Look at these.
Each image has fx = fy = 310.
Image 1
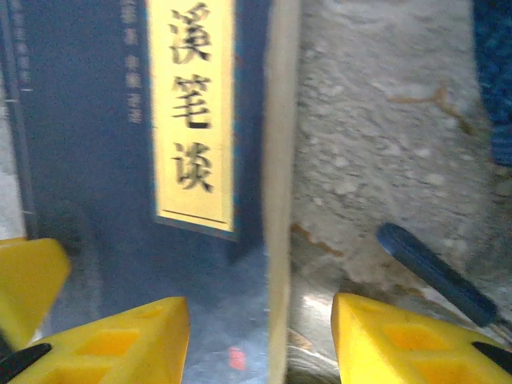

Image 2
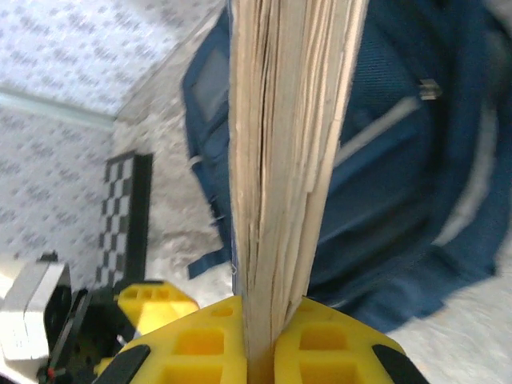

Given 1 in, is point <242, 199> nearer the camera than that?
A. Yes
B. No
B
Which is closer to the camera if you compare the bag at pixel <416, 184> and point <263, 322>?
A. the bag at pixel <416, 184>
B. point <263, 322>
B
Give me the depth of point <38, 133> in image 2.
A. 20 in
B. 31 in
B
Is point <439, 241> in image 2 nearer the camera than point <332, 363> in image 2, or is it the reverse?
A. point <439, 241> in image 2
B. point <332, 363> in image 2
B
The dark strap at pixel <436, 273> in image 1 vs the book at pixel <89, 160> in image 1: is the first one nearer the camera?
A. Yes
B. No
A
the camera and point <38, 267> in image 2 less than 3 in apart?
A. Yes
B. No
B
